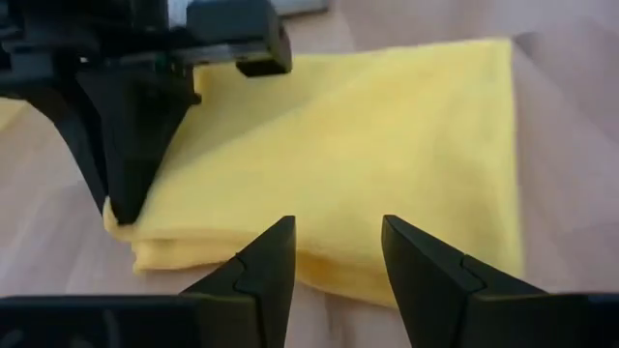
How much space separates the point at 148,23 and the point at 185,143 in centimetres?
6.2

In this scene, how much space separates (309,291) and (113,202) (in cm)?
10.8

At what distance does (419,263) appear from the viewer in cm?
7.8

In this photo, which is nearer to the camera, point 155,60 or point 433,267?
point 433,267

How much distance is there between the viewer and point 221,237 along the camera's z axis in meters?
0.142

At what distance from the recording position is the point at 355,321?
0.416ft

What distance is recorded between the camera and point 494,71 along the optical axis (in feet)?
0.558

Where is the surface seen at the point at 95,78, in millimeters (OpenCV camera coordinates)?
(-99, -45, 141)

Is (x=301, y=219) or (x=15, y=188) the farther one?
(x=15, y=188)

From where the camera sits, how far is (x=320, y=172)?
15.2cm

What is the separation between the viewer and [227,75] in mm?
192

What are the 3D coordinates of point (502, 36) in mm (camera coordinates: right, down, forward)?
(128, -95, 208)

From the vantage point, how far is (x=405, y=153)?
0.151 metres

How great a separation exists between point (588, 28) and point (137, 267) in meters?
0.300

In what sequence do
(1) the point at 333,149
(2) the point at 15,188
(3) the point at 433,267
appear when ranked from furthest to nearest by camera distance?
(2) the point at 15,188
(1) the point at 333,149
(3) the point at 433,267

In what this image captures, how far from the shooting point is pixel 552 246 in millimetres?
126

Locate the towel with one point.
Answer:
(368, 145)

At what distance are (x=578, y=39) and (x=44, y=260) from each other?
1.152ft
